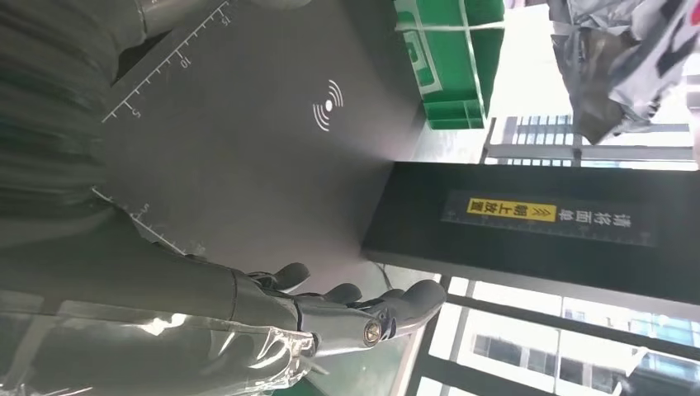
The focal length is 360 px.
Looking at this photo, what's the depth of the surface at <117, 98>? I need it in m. 0.197 m
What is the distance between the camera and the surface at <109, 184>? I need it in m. 0.196 m
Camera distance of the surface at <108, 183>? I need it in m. 0.196 m
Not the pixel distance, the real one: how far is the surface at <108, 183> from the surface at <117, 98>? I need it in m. 0.048 m
